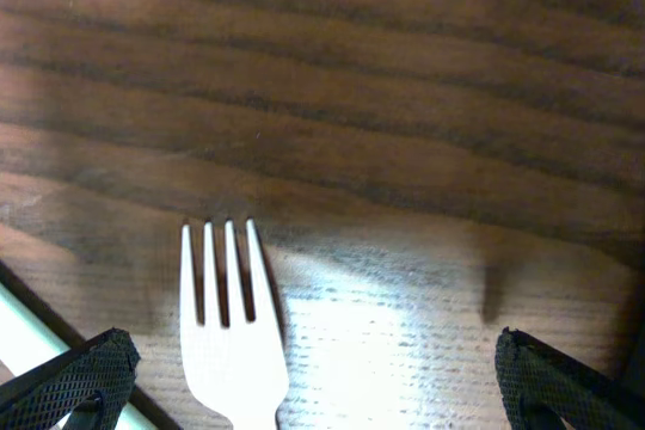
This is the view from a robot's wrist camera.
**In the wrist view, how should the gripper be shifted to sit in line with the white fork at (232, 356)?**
left 0.8 inches and down 0.3 inches

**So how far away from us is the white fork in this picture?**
4.1 inches

